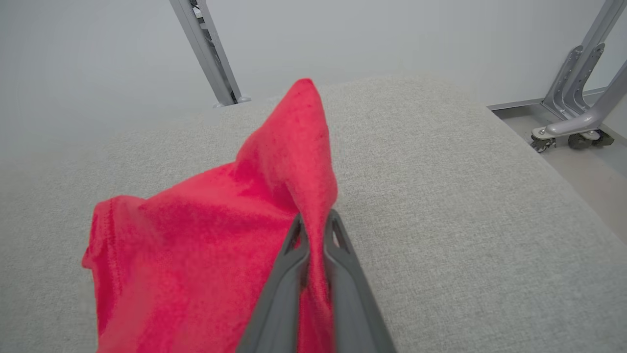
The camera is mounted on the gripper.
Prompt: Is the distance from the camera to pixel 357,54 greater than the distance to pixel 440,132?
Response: Yes

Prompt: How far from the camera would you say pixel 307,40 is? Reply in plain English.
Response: Estimated at 593 mm.

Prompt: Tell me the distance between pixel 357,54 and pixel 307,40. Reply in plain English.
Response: I'd say 138 mm.

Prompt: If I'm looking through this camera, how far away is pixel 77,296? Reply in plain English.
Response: It's 190 mm away.

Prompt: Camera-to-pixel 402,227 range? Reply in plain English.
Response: Its depth is about 195 mm.

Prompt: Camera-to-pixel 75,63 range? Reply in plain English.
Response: Roughly 543 mm.

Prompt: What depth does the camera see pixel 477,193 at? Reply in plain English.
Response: Roughly 210 mm from the viewpoint.

